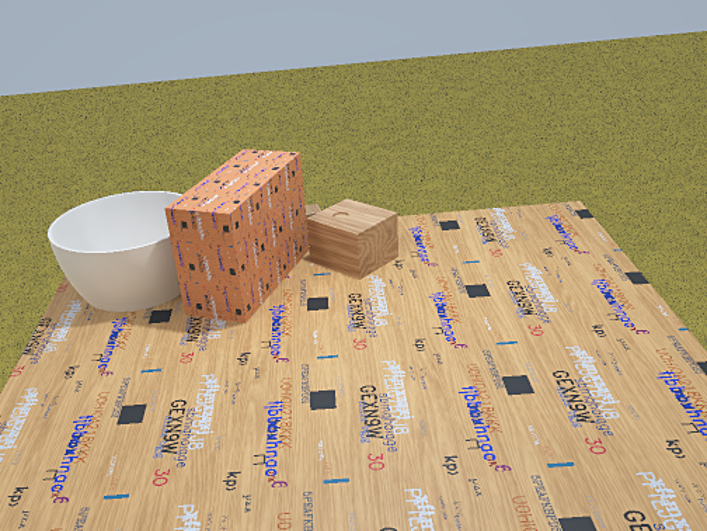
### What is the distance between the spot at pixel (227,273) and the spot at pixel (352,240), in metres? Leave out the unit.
0.21

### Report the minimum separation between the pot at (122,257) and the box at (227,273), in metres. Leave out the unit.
0.01

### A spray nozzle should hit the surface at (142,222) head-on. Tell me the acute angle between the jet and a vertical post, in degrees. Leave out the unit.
78

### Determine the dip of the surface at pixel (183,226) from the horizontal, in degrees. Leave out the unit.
90

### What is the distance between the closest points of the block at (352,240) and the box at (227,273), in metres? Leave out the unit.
0.02

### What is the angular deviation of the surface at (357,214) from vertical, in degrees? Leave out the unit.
90

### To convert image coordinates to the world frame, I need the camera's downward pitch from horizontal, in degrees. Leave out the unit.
27

